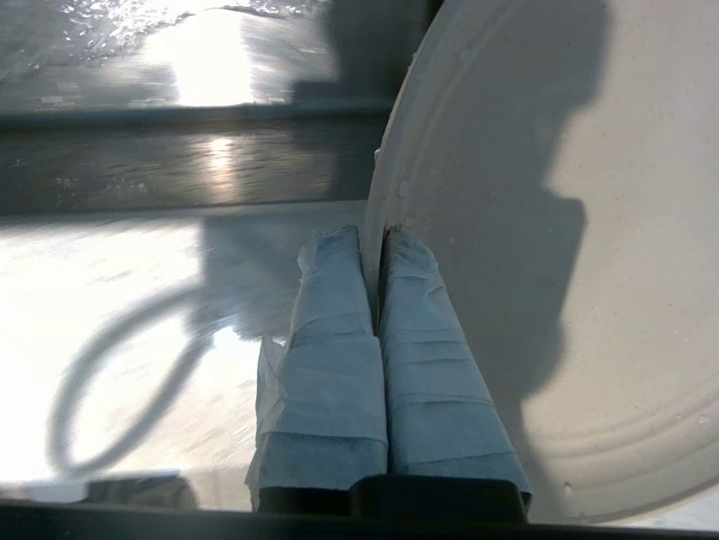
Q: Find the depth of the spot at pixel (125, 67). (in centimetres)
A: 17.5
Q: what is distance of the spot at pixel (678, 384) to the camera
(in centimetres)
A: 19.8
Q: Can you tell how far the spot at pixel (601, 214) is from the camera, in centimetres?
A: 18.0
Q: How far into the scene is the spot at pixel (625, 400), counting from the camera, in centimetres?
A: 19.7
